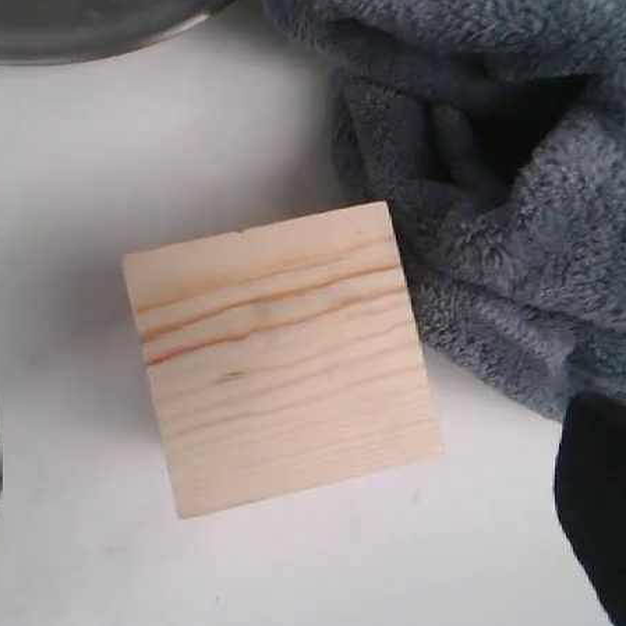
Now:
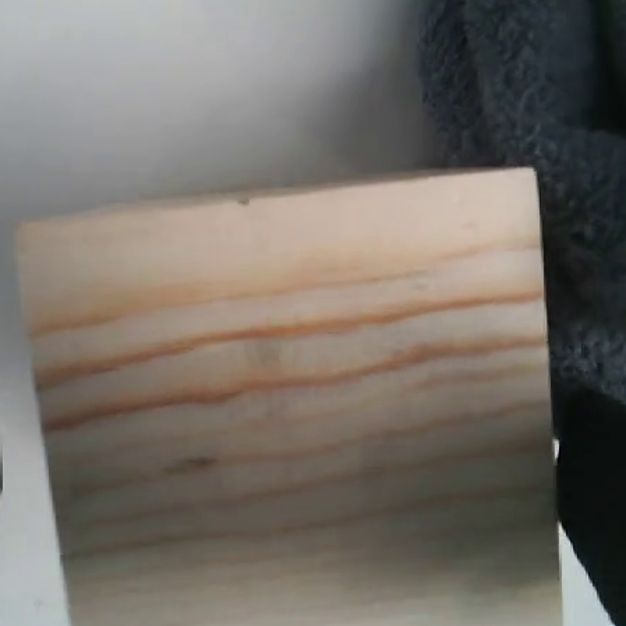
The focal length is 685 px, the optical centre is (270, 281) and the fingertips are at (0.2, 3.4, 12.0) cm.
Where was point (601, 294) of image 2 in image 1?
[434, 256]
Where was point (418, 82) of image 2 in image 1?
[332, 166]
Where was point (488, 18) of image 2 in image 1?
[367, 127]
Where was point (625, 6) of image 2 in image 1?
[441, 115]
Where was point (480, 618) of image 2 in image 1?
[398, 443]
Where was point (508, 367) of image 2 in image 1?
[389, 304]
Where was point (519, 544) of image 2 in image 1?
[412, 398]
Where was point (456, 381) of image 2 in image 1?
[364, 314]
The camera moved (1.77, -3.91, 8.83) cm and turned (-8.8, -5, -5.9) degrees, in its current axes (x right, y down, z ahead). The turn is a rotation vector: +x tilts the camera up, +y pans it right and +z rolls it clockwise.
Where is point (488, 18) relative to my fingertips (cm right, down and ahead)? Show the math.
Match in image 1: (367, 127)
Lens distortion: too large to triangulate
Estimated depth ≈ 13.8 cm
Right of the camera = (x - centre x) · depth / focal length = (488 - 270) · 13.8 / 685 = 4.4 cm
Down from the camera = (y - centre y) · depth / focal length = (18 - 281) · 13.8 / 685 = -5.3 cm
Offset = (right, down, depth) - fingertips = (4.4, -5.3, 13.8) - (0.2, 3.4, 12.0) = (4.2, -8.7, 1.8) cm
Between the fingers? no
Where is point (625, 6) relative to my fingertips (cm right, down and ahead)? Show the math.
Match in image 1: (441, 115)
Lens distortion: small
Without the rotation = (441, 115) rotated by (8.8, 5, 5.9) degrees = (540, 16)
Parallax in x = 540 - 625 = -85 px
Pixels from centre = 540 - 270 = 270 px
Depth = (focal length · move right - pixels from centre · move ahead) / parallax = (685 · 1.77 - 270 · 8.83) / (-85) = (1212.45 - 2384.1) / (-85) = -1171.65 / (-85) = 13.8 cm
Right of the camera = (x - centre x) · depth / focal length = (625 - 270) · 13.8 / 685 = 7.2 cm
Down from the camera = (y - centre y) · depth / focal length = (6 - 281) · 13.8 / 685 = -5.5 cm
Offset = (right, down, depth) - fingertips = (7.2, -5.5, 13.8) - (0.2, 3.4, 12.0) = (7.0, -8.9, 1.8) cm
Between the fingers? no
